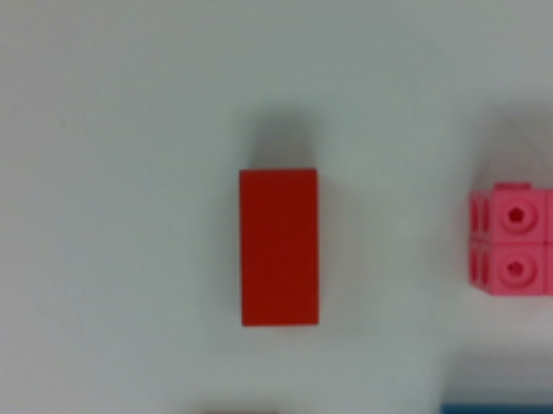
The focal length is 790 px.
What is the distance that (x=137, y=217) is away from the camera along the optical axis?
12.82 inches

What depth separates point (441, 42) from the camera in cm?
31.7

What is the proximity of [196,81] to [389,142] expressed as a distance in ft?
0.269

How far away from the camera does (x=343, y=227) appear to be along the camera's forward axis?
1.054 feet

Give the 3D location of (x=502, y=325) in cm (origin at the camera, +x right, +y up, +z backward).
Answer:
(9.3, -4.9, -31.8)

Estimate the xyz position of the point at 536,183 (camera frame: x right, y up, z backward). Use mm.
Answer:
(105, 9, -316)

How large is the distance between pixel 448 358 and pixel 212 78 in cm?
15.0

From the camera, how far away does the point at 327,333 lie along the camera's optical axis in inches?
12.70

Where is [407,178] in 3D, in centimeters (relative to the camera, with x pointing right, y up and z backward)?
(5.3, 1.2, -31.9)

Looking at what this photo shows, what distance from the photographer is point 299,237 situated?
11.59 inches

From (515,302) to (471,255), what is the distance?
0.028 m

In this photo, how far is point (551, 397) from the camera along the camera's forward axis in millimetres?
318

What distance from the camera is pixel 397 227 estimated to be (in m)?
0.320

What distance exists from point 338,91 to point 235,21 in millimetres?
50

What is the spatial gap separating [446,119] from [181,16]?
115mm

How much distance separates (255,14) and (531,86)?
115 mm

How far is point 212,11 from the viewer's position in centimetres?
32.2

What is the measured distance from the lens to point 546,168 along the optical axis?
31.6 cm
